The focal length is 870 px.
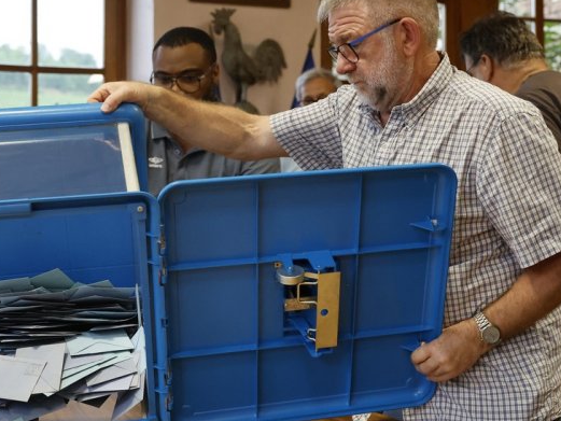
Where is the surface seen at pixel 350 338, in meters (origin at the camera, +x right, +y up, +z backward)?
(0.09, -0.16, -1.09)

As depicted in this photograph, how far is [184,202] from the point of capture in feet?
3.24

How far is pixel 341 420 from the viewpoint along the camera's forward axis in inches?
52.5

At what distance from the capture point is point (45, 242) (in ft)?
3.92

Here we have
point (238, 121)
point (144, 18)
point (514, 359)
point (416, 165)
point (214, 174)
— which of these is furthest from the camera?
point (144, 18)

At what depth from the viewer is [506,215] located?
1.24 metres

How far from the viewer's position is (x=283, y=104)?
404cm

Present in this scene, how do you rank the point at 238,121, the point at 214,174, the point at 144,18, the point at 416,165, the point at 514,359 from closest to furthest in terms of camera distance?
the point at 416,165 < the point at 514,359 < the point at 238,121 < the point at 214,174 < the point at 144,18

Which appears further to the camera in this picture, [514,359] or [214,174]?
[214,174]

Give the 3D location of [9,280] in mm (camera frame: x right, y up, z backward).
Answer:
(-362, -93, -1147)

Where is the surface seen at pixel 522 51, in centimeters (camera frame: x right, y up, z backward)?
(71, 47, -257)

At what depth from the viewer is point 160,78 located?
85.1 inches

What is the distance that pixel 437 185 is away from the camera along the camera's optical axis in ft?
3.59

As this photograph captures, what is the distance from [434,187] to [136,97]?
465mm

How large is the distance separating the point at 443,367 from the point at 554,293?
0.22 meters

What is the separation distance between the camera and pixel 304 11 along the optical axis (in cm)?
404

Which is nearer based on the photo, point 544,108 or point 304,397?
point 304,397

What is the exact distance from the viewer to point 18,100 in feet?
12.8

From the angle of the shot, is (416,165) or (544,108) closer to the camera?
(416,165)

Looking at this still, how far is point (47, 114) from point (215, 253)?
1.11 feet

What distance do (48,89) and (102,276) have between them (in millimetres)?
2893

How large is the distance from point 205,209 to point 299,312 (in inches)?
7.3

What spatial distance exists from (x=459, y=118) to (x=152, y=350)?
58 cm
